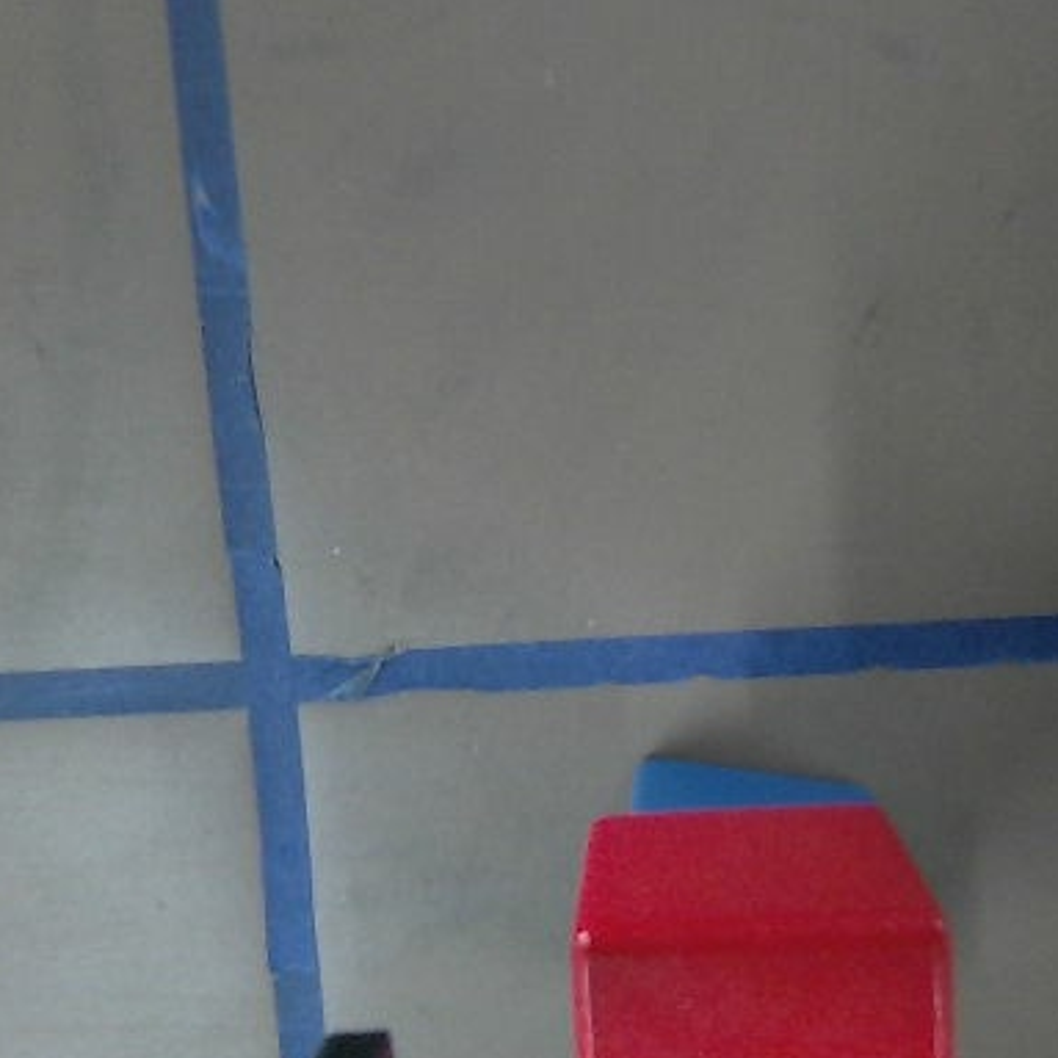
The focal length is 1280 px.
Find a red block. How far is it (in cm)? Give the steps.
Location: (761, 951)
Edge pixels: (578, 1035), (949, 1029)
Size in pixels = √((949 - 578)² + (1035 - 1029)²) = 371 px
Actual size ≈ 4.9 cm
Depth = focal length × actual size / size in pixels = 1280 × 4.9 / 371 = 16.9 cm
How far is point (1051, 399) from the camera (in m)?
0.25
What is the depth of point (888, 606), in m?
0.26
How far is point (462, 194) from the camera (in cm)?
24.3
